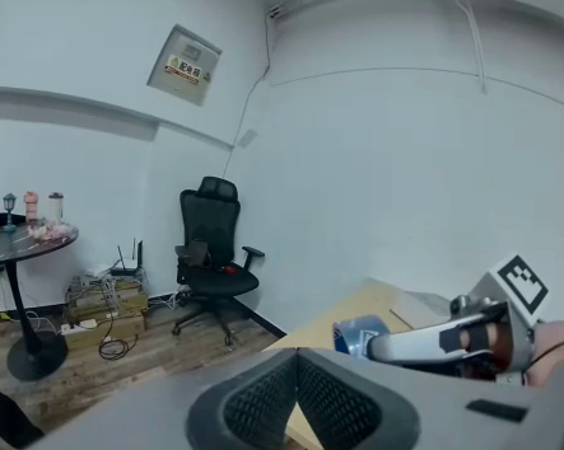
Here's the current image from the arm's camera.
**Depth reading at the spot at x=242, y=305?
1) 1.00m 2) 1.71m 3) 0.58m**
2

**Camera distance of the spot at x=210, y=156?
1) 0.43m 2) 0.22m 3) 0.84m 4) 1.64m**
4

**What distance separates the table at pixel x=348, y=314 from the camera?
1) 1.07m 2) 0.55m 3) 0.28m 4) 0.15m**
2

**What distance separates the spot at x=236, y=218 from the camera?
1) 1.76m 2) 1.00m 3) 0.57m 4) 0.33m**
1

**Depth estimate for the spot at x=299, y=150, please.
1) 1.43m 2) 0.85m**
1

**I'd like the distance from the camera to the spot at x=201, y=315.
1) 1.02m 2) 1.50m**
2

